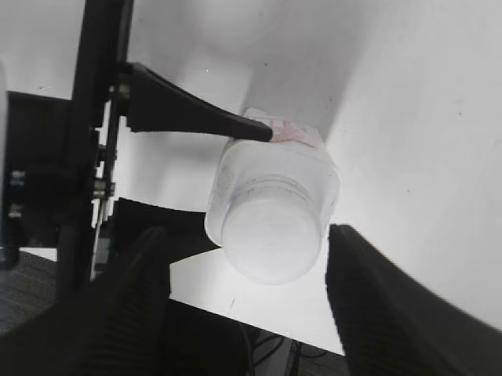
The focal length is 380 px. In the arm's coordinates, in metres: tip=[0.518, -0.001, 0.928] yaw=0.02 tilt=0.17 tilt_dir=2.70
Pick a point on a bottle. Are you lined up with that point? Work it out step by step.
Bottle: pixel (274, 176)
Where the gripper would land: (258, 218)
Gap right in the image ≈ 0.004 m
Gap up in the image ≈ 0.009 m
Image right, in the arm's axes = (cos(yaw), sin(yaw)) = (cos(0.02), sin(0.02)) = (1.000, 0.020)
Image up, in the arm's axes = (-sin(yaw), cos(yaw)) = (-0.020, 1.000)
Move = gap right * image right + gap up * image up = 0.004 * (1.000, 0.020) + 0.009 * (-0.020, 1.000) = (0.004, 0.009) m
Goal = tip + move = (0.518, -0.001) + (0.004, 0.009) = (0.522, 0.008) m
Distance to move = sqrt(0.004^2 + 0.009^2) = 0.010 m
Lined up (within 0.02 m)? 0.010 < 0.02, so yes
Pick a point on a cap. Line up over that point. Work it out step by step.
Cap: pixel (271, 243)
Where the gripper would land: (258, 218)
Gap right in the image ≈ 0.005 m
Gap up in the image ≈ -0.010 m
Image right, in the arm's axes = (cos(yaw), sin(yaw)) = (cos(0.02), sin(0.02)) = (1.000, 0.020)
Image up, in the arm's axes = (-sin(yaw), cos(yaw)) = (-0.020, 1.000)
Move = gap right * image right + gap up * image up = 0.005 * (1.000, 0.020) + (-0.010) * (-0.020, 1.000) = (0.005, -0.010) m
Goal = tip + move = (0.518, -0.001) + (0.005, -0.010) = (0.523, -0.011) m
Distance to move = sqrt(0.005^2 + (-0.010)^2) = 0.011 m
Lined up already (within 0.02 m)? 0.011 < 0.02, so yes
